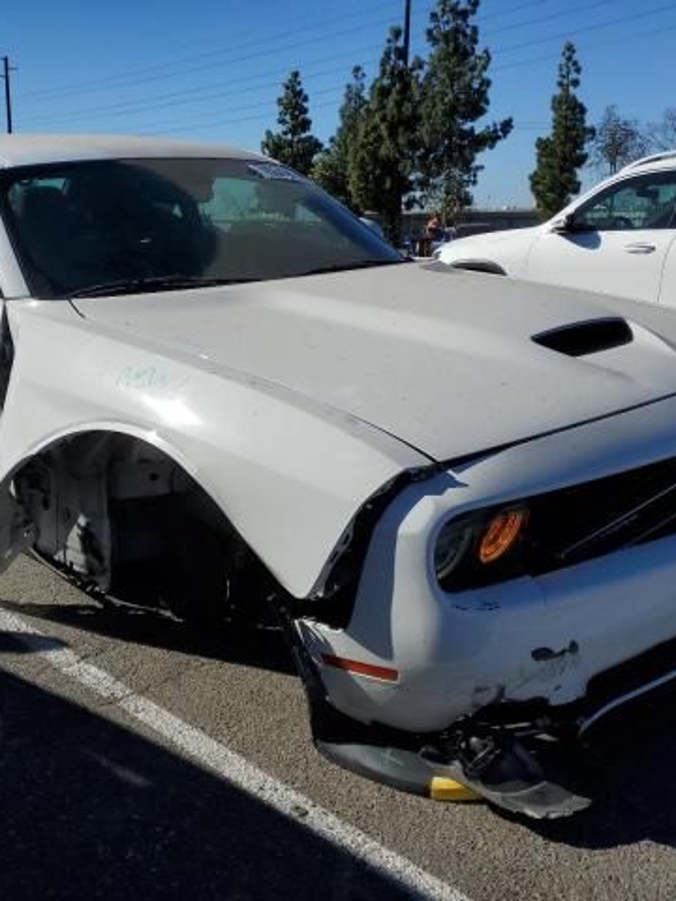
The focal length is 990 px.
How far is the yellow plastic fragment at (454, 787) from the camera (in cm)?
221.4
